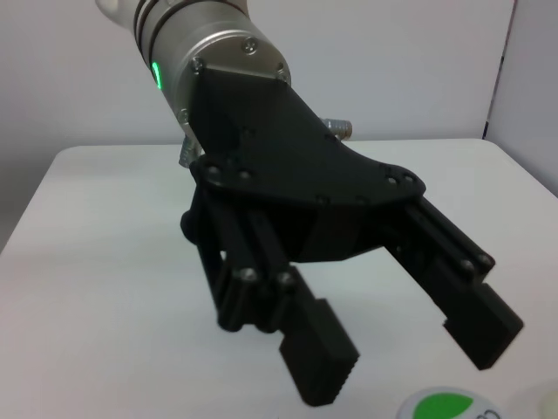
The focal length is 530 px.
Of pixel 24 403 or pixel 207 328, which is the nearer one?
pixel 24 403

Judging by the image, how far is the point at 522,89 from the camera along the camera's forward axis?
0.70 m

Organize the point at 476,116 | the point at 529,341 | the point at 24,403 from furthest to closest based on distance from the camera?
the point at 476,116 > the point at 529,341 > the point at 24,403

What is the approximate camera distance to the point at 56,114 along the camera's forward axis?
0.68m

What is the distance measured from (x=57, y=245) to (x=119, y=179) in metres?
0.14

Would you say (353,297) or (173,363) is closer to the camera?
(173,363)

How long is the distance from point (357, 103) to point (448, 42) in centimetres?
14.2

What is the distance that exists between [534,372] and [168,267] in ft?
1.01

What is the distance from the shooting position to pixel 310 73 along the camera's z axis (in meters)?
0.71

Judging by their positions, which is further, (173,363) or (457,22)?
(457,22)

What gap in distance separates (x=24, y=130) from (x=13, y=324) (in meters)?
0.35

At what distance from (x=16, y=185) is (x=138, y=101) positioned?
0.682ft

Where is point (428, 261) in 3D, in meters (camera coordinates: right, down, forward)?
(0.048, 0.017, 0.178)

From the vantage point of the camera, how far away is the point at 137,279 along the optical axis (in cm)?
46.5

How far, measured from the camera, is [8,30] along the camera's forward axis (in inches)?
24.41

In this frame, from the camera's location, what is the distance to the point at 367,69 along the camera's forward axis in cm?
71.6

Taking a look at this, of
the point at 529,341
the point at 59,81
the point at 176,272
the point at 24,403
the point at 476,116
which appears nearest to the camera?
the point at 24,403

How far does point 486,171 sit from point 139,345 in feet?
1.56

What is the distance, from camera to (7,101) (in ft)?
2.18

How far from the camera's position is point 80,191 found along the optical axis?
0.59m

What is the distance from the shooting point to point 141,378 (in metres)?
0.37

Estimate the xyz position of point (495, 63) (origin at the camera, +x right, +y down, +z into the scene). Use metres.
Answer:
(0.292, -0.204, 0.737)

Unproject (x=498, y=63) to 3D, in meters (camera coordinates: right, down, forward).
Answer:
(0.296, -0.204, 0.738)
